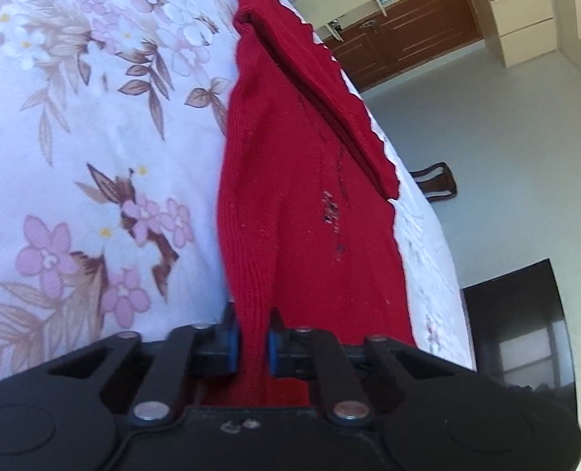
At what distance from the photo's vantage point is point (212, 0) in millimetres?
232

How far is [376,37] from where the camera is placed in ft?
9.101

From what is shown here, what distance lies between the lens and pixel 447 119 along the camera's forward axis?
2.727 m

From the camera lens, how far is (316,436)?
5.5 centimetres

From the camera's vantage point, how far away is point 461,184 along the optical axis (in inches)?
97.27

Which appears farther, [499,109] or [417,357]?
[499,109]

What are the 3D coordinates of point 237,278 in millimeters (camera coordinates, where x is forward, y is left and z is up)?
(143, 23, -18)

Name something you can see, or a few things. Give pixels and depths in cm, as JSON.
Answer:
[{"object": "bed", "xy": [33, 116], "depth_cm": 8.2}]

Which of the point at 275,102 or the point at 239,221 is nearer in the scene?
the point at 239,221

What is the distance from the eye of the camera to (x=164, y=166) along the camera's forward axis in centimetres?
13.5

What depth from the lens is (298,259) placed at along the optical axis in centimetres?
20.7

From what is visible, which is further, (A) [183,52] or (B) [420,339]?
(B) [420,339]

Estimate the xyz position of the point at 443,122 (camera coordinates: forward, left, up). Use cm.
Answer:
(274.9, -142.8, 102.0)

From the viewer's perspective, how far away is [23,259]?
0.071 meters

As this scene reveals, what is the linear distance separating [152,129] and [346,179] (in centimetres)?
25.2

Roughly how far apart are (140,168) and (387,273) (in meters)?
0.306

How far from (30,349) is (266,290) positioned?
0.104 m

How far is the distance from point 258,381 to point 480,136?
302.0cm
